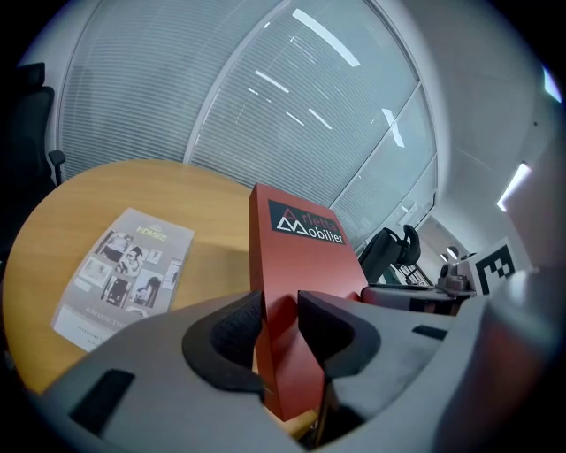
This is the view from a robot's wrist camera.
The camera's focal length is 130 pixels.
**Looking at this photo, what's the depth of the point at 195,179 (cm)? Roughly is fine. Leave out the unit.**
52

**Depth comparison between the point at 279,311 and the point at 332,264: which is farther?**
point at 332,264

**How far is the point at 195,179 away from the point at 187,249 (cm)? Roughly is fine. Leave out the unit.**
42

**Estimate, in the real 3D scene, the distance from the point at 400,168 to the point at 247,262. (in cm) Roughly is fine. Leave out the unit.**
166

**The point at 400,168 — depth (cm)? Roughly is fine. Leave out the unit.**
106

